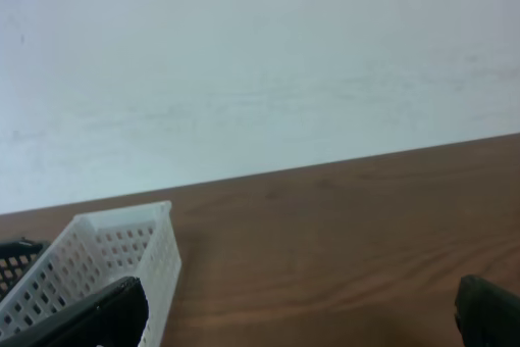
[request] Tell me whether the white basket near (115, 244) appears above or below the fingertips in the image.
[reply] above
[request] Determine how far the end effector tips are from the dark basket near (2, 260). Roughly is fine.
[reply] approximately 17 inches
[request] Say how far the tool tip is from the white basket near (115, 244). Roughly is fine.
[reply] approximately 16 inches
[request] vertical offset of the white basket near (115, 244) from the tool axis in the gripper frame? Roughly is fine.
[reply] down 7 inches
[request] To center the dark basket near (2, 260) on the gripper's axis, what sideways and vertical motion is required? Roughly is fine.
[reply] left 13 inches, down 7 inches
